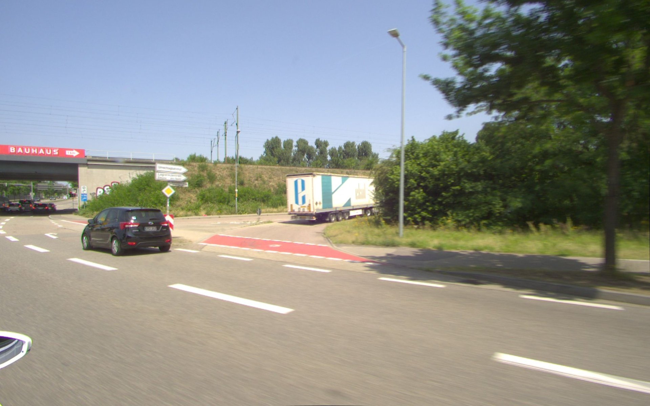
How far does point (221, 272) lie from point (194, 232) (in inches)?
490

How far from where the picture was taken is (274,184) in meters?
47.1

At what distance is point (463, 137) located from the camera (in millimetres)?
20166

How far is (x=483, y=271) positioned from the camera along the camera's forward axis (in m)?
8.60

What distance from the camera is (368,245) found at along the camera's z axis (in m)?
14.4

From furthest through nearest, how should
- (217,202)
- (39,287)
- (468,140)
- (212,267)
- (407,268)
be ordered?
(217,202) → (468,140) → (407,268) → (212,267) → (39,287)

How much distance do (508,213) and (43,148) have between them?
4873 cm

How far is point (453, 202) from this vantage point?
18484 millimetres

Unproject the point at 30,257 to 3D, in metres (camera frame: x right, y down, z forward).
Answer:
(-9.11, 1.43, 10.27)

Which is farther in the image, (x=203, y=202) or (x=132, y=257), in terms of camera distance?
(x=203, y=202)

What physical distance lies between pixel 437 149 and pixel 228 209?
2518 cm

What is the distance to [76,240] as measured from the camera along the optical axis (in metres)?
15.4

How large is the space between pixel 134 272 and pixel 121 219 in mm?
4017

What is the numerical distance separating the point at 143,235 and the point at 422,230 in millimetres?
11573

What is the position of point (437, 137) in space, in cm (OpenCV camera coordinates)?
(726, -447, 2147)

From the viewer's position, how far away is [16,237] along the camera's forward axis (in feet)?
54.7

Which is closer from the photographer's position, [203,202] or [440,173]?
[440,173]

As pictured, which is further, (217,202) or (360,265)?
(217,202)

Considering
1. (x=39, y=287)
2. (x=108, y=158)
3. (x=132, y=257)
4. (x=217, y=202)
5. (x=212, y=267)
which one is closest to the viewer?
(x=39, y=287)

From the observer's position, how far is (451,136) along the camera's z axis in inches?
782

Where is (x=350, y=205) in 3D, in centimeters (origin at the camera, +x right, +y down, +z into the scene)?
(232, -30, 3111)

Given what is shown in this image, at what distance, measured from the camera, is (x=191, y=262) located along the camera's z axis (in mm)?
9658

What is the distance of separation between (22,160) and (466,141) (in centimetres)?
4743
